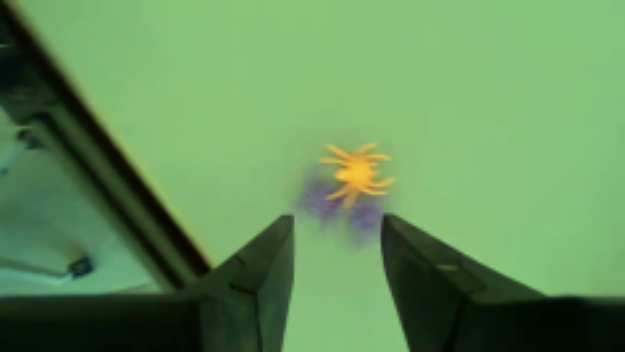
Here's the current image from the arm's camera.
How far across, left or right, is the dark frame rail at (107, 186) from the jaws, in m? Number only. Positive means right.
-0.116
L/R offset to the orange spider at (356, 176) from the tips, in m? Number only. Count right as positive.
0.013
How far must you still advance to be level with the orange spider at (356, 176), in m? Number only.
0.064
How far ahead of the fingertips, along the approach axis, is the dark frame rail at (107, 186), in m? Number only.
0.055
